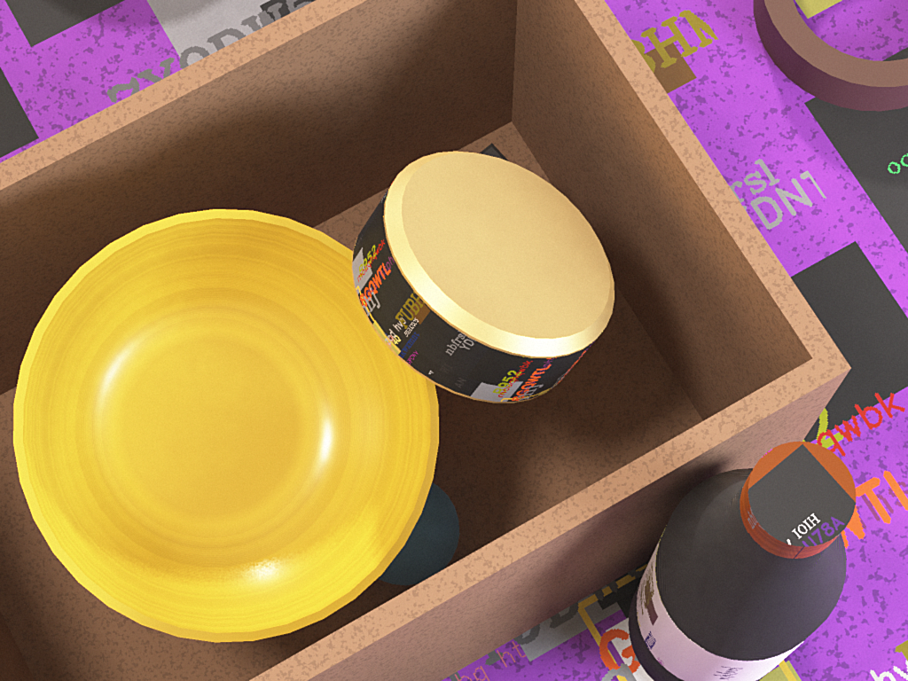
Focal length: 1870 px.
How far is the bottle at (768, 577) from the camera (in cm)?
59.3
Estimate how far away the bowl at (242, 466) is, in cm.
60.9
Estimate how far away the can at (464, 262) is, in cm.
61.1
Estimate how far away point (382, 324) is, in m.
0.604
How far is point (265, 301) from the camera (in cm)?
64.6
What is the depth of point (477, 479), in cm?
75.6
